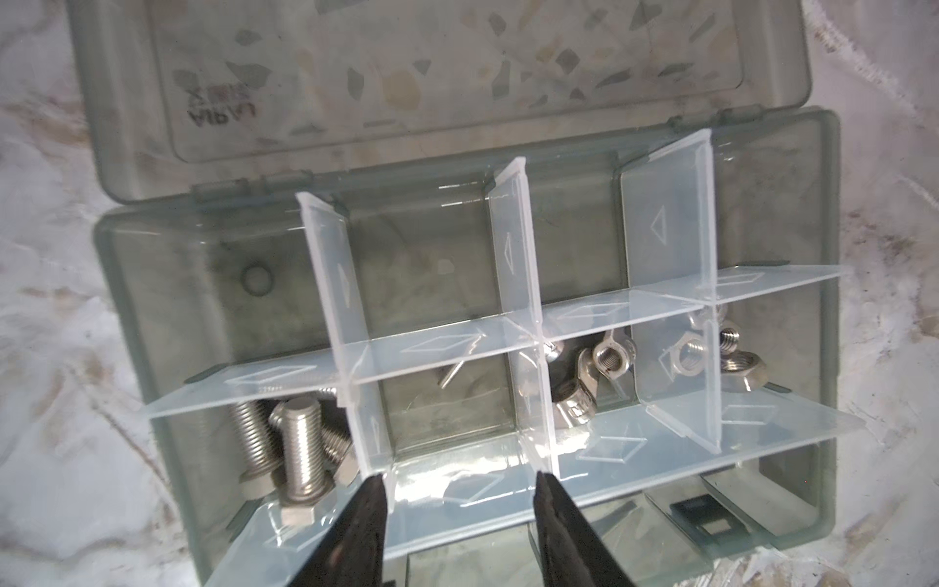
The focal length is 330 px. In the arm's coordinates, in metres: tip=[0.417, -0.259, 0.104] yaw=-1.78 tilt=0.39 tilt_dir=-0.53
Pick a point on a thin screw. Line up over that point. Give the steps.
Thin screw: at (450, 375)
Going straight down, the gripper lands at: (439, 388)
Gap right in the picture ≈ 0.007 m
Gap up in the picture ≈ 0.007 m
Picture right, in the arm's axes = (cos(yaw), sin(yaw)) = (cos(-1.78), sin(-1.78)) = (-0.208, -0.978)
Picture up, in the arm's axes = (-sin(yaw), cos(yaw)) = (0.978, -0.208)
Move = gap right × picture right + gap up × picture up = 0.007 × (-0.208, -0.978) + 0.007 × (0.978, -0.208) = (0.005, -0.008) m
Target = tip + move = (0.417, -0.259) + (0.005, -0.008) = (0.422, -0.267) m
Length of the move = √(0.005² + (-0.008)²) = 0.009 m
Already lined up (within 0.02 m)? 0.009 < 0.02, so yes
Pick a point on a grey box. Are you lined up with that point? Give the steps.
Grey box: at (828, 243)
Going straight down, the gripper lands at: (439, 388)
Gap right in the picture ≈ 0.174 m
Gap up in the picture ≈ 0.072 m
Picture right, in the arm's axes = (cos(yaw), sin(yaw)) = (cos(-1.78), sin(-1.78)) = (-0.208, -0.978)
Picture up, in the arm's axes = (-sin(yaw), cos(yaw)) = (0.978, -0.208)
Move = gap right × picture right + gap up × picture up = 0.174 × (-0.208, -0.978) + 0.072 × (0.978, -0.208) = (0.034, -0.185) m
Target = tip + move = (0.417, -0.259) + (0.034, -0.185) = (0.451, -0.444) m
Length of the move = √(0.034² + (-0.185)²) = 0.188 m
Lined up (within 0.02 m)? 0.188 ≥ 0.02, so no
